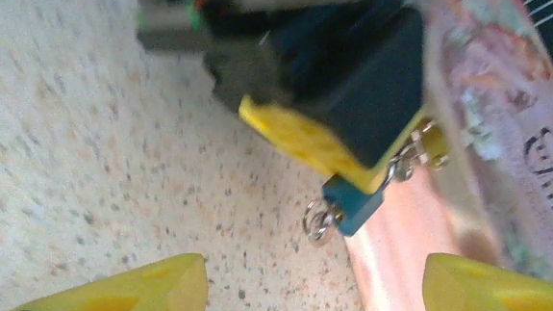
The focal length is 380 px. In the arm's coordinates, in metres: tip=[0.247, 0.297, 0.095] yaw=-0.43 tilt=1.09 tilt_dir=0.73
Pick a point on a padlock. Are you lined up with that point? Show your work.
Padlock: pixel (353, 201)
Going straight down, the gripper lands at: (189, 295)
Gap right in the image ≈ 0.039 m
Gap up in the image ≈ 0.032 m
Image right, in the arm's axes = (cos(yaw), sin(yaw)) = (cos(-0.43), sin(-0.43)) = (0.909, -0.417)
Image up, in the arm's axes = (-sin(yaw), cos(yaw)) = (0.417, 0.909)
Move = gap right × image right + gap up × image up = 0.039 × (0.909, -0.417) + 0.032 × (0.417, 0.909) = (0.049, 0.013) m
Target = tip + move = (0.247, 0.297) + (0.049, 0.013) = (0.296, 0.310) m
Length of the move = √(0.049² + 0.013²) = 0.051 m
Lined up (within 0.02 m)? 0.051 ≥ 0.02, so no
